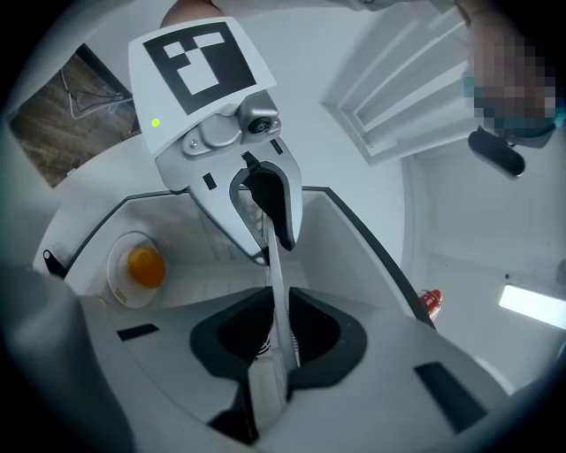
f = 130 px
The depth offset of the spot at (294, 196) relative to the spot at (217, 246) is -11.7 cm.
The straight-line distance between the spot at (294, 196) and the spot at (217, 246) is 19.5 cm.
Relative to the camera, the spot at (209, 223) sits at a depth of 21.6 cm.
